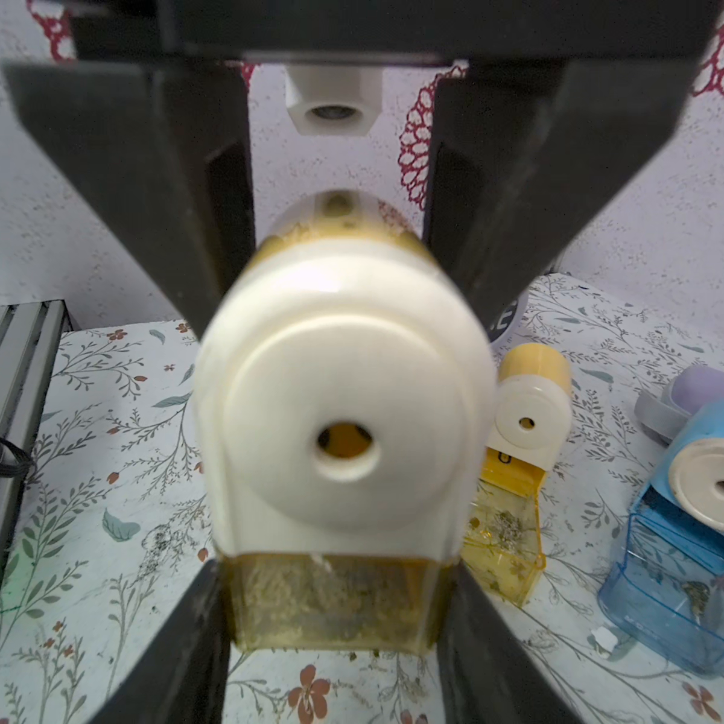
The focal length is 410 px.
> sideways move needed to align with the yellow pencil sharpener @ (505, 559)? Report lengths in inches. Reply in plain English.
The TCP must translate sideways to align with the yellow pencil sharpener @ (505, 559), by 4.0in to the right.
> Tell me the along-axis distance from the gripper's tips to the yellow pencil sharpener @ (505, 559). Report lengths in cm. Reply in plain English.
Looking down the gripper's axis, the fingertips are behind the yellow pencil sharpener @ (505, 559) by 10.3cm.
